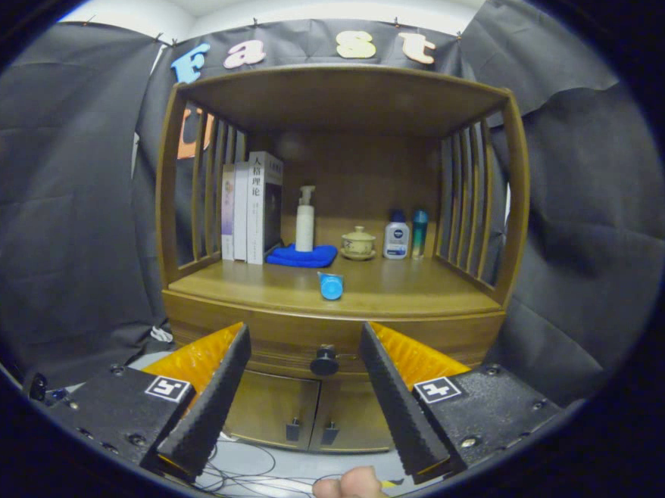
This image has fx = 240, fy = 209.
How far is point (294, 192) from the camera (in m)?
0.625
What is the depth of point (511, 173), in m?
0.253
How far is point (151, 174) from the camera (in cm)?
91.8
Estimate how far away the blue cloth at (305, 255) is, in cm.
51.3
